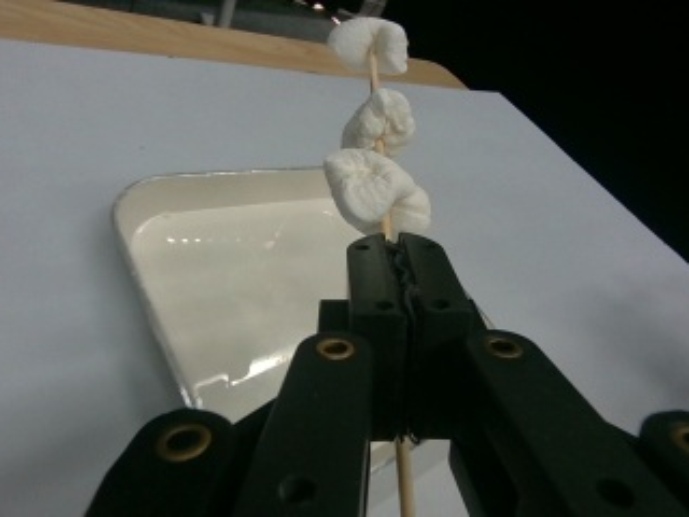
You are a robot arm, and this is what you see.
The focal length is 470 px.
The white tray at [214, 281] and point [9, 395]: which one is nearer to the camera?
point [9, 395]
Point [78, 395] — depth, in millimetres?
around 154 millimetres
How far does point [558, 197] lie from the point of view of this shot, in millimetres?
around 425 millimetres
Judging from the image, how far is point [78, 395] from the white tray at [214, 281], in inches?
around 2.7 inches
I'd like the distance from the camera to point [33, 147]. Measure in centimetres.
around 21.5 centimetres
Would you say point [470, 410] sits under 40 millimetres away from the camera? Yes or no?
no
